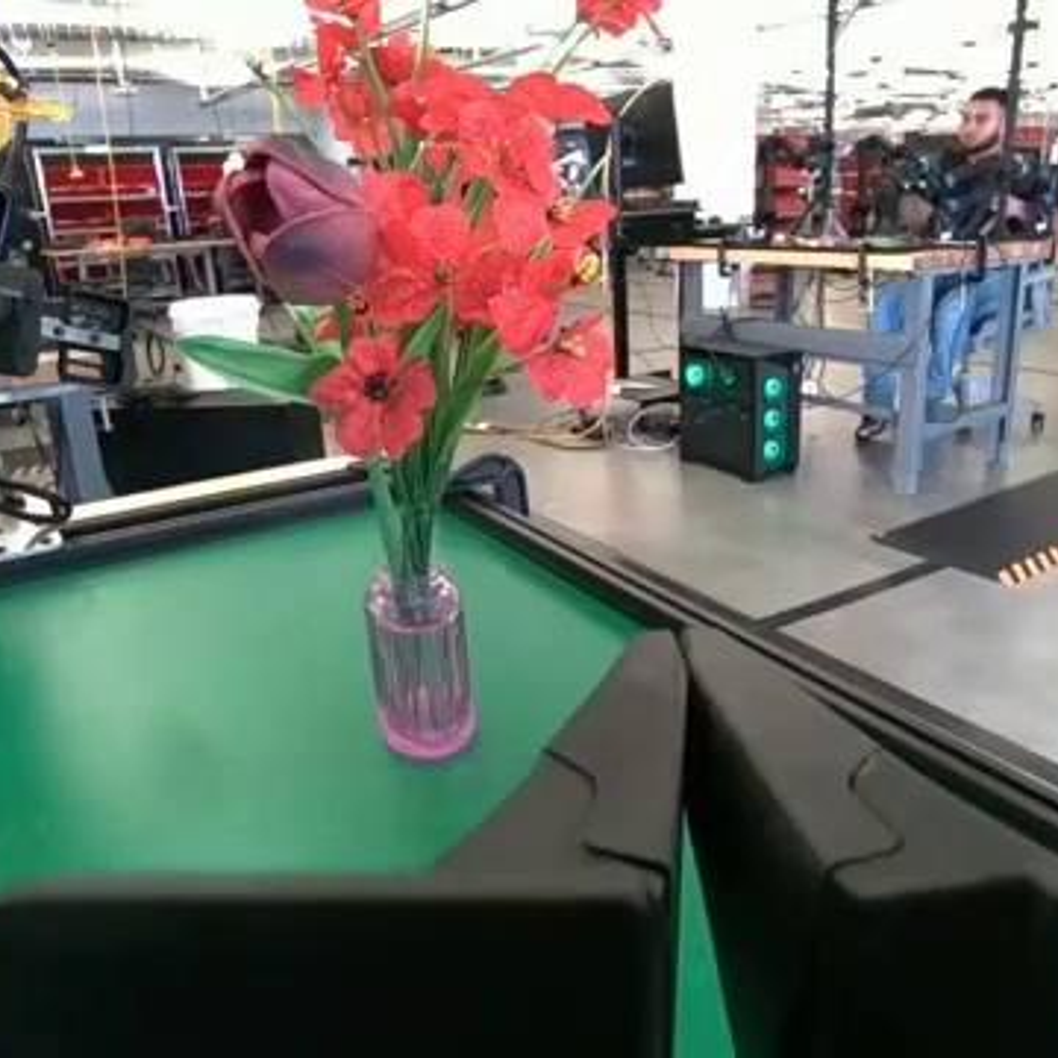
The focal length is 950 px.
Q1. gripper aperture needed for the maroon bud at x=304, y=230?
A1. 3.3 cm

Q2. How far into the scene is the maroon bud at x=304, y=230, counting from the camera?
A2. I'd say 23.3 cm.

